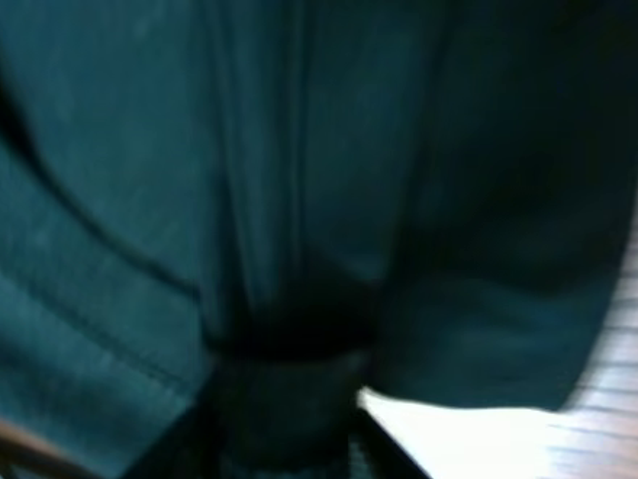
### Am I, at my fingertips, closer than 4.8 cm to the black cloth @ (135,180)?
No

